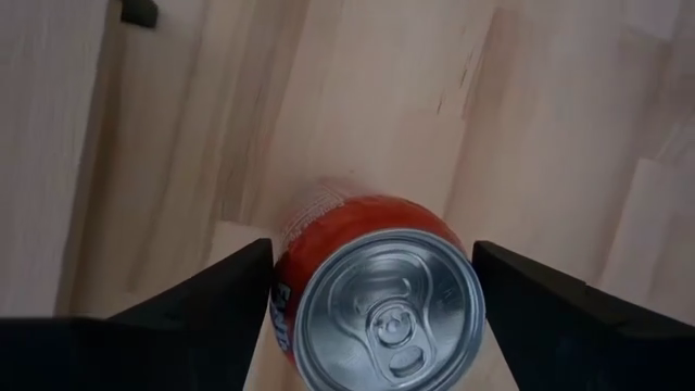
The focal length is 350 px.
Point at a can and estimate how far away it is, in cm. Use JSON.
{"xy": [377, 305], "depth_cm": 9.3}
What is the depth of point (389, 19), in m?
0.204
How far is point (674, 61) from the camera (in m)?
0.246
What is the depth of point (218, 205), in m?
0.198
